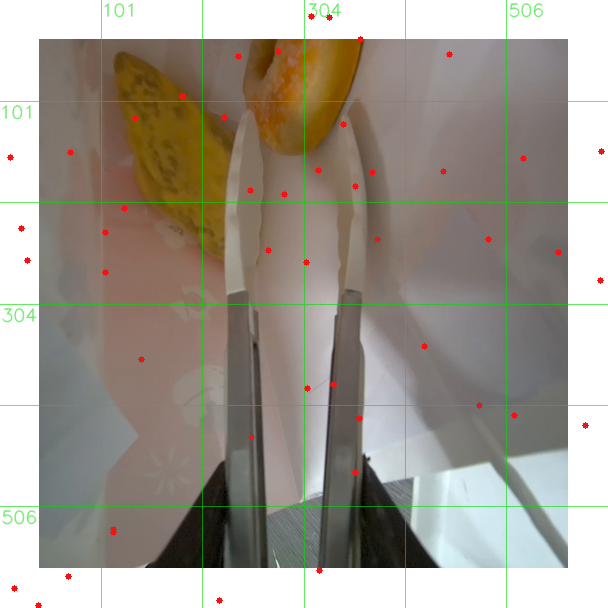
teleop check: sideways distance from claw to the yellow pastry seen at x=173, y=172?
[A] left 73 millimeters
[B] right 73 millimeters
[A] left 73 millimeters
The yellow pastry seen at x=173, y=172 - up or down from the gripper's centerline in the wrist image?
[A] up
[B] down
[A] up
